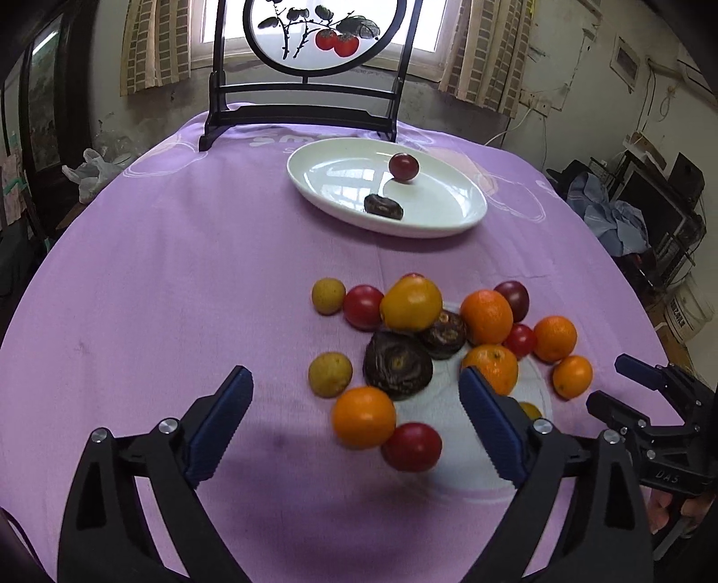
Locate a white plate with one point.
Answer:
[466,210]

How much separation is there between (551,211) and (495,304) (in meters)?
0.401

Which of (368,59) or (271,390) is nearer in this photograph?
(271,390)

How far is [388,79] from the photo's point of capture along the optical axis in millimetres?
839

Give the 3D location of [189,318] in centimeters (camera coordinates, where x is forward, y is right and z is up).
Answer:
(18.1, -12.5, -1.7)

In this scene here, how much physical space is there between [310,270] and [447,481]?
192 mm

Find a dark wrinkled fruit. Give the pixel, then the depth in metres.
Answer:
(383, 206), 0.263 metres

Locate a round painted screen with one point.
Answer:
[310,35]

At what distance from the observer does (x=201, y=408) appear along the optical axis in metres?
0.078

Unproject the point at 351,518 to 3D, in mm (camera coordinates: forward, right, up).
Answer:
(116, -2, -124)

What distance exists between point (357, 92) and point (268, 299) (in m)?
0.426

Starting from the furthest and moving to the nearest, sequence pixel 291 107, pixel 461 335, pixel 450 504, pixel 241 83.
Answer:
pixel 241 83
pixel 291 107
pixel 461 335
pixel 450 504

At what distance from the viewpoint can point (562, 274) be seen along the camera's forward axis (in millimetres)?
299

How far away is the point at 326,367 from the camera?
15.5 cm

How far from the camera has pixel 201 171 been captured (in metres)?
0.315

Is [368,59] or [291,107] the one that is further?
[291,107]

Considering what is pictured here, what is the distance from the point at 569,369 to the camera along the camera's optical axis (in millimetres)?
172

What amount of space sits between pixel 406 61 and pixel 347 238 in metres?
0.383

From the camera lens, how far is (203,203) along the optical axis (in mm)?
271

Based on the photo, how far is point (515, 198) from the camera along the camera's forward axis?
1.349 feet

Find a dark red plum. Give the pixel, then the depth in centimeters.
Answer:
[404,167], 33.8 centimeters
